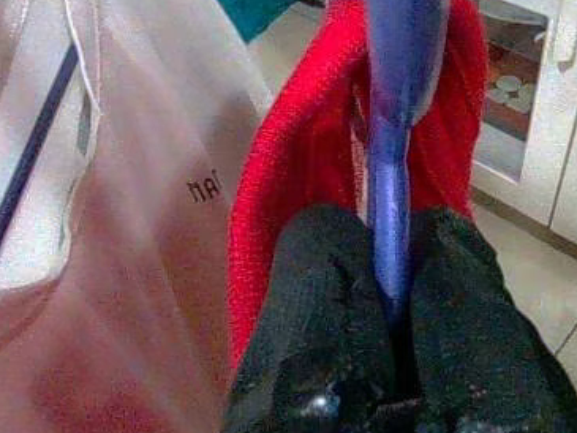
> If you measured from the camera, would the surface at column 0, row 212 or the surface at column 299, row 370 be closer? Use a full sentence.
Of the surface at column 0, row 212 and the surface at column 299, row 370, the camera is closer to the surface at column 299, row 370.
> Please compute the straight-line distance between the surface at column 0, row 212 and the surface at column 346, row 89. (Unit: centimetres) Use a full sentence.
A string stretched from the surface at column 0, row 212 to the surface at column 346, row 89 would measure 19.1 centimeters.
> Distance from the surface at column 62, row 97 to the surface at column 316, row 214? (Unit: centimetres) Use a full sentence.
Between the surface at column 316, row 214 and the surface at column 62, row 97, the distance is 21.8 centimeters.
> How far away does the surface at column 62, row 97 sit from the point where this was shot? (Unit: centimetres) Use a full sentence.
From the lens, the surface at column 62, row 97 is about 27.9 centimeters away.
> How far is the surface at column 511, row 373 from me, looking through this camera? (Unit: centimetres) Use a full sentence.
The depth of the surface at column 511, row 373 is 6.1 centimeters.
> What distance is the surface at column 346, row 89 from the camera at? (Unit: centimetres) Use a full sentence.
The surface at column 346, row 89 is at a depth of 10.3 centimeters.
